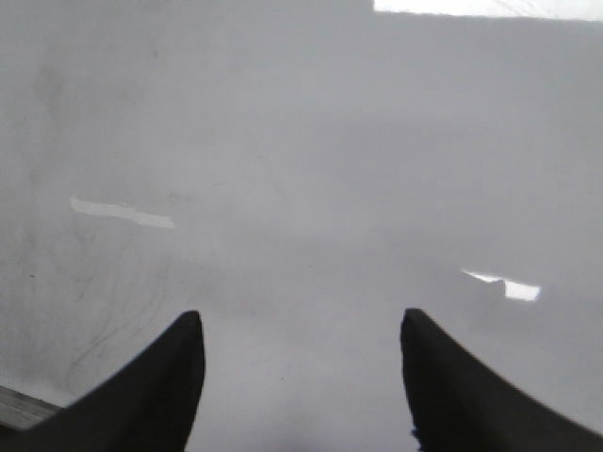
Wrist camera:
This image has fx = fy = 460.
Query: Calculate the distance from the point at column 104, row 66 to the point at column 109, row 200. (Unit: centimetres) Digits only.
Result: 7.5
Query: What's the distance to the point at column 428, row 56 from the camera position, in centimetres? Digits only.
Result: 21.8
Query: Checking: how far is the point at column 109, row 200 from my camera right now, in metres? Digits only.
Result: 0.261
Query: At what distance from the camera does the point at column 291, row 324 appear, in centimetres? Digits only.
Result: 23.5
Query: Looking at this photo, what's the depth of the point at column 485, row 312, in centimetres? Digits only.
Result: 21.3
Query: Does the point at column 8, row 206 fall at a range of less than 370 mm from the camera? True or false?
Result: True.
